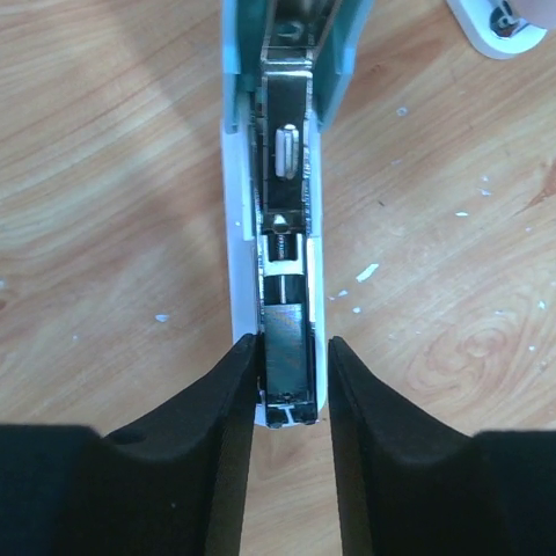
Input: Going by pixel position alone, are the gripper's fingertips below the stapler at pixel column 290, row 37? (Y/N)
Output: Y
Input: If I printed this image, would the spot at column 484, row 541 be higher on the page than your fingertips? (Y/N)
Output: N
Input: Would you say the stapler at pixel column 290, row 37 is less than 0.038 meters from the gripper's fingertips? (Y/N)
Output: N
